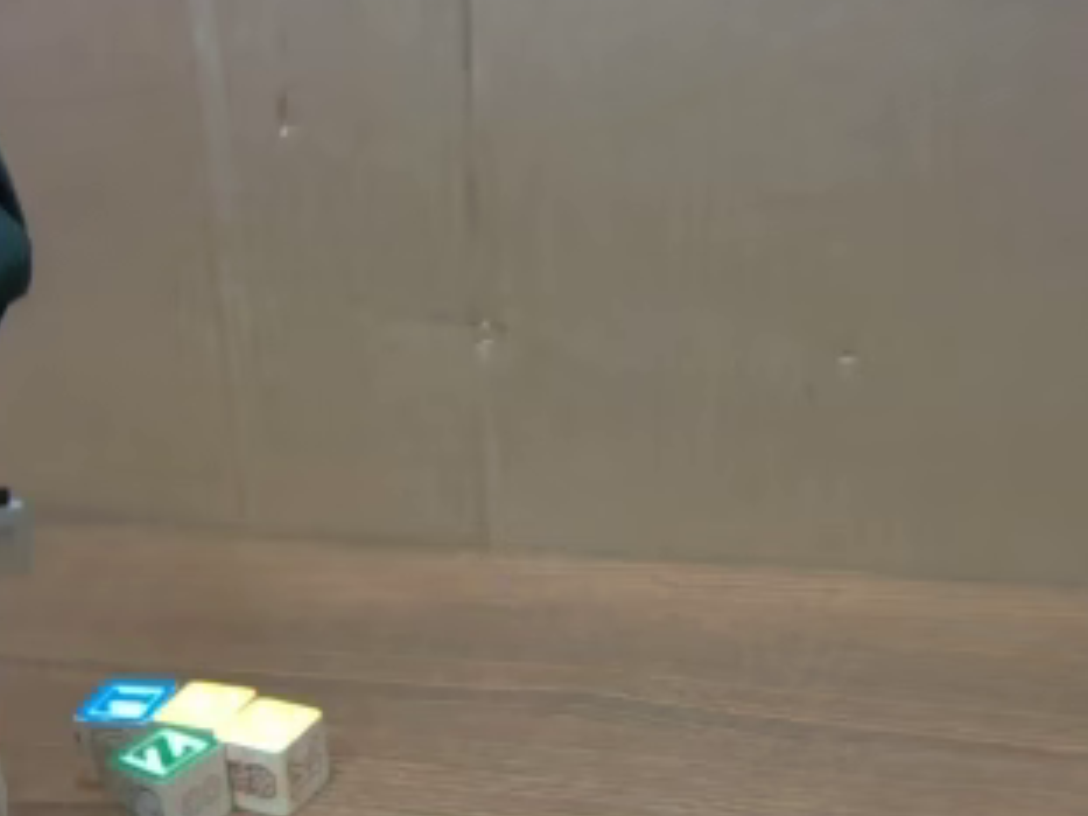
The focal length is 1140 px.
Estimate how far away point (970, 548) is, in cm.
60.0
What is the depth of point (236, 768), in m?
0.417
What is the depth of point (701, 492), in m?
0.613
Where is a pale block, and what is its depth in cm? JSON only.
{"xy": [169, 768], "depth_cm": 39.8}
